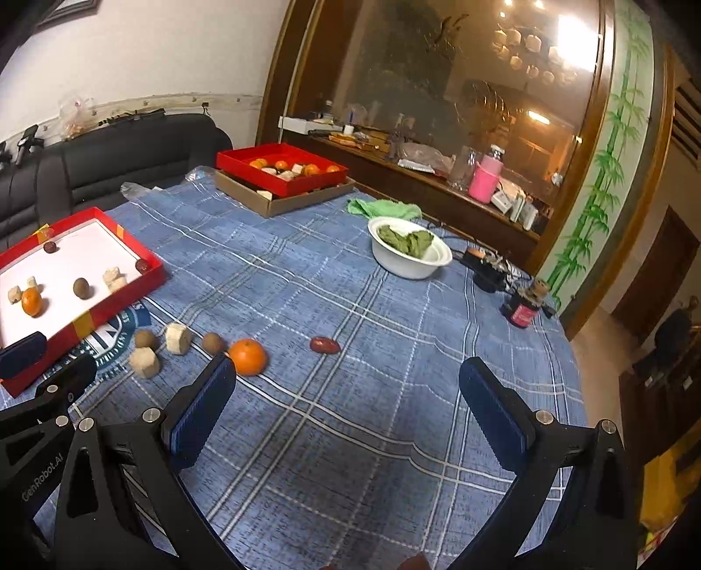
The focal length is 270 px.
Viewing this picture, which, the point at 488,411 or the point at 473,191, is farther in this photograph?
the point at 473,191

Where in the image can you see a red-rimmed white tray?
(114, 307)

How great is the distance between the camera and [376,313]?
0.346 metres

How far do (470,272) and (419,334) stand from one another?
0.261 m

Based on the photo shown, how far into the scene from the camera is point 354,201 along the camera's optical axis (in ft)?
1.953

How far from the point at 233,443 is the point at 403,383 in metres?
0.177

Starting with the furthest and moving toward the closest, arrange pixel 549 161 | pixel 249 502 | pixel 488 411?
pixel 549 161
pixel 249 502
pixel 488 411

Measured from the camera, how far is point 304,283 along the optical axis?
1.164 feet

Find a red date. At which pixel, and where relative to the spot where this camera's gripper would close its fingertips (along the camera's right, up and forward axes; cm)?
[325,345], offset (-2.3, -2.4, 14.1)

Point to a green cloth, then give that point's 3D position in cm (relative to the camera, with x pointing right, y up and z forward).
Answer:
[384, 208], at (8.5, 17.7, 60.1)

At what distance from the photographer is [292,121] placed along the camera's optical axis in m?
1.043

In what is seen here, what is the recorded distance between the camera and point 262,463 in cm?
16.7

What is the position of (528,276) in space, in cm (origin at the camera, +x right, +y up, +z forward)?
(46.5, 2.3, 57.8)

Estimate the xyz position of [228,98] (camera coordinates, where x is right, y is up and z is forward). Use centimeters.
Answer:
(-71.2, 111.9, 121.2)

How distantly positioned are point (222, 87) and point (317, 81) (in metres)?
0.604

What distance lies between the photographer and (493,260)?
1.508 feet

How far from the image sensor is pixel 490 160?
66.5cm

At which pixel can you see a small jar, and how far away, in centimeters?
(524, 309), 38.8 centimeters

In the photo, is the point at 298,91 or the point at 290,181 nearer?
the point at 290,181

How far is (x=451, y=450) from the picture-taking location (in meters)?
0.208

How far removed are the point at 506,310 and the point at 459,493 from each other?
33.6cm
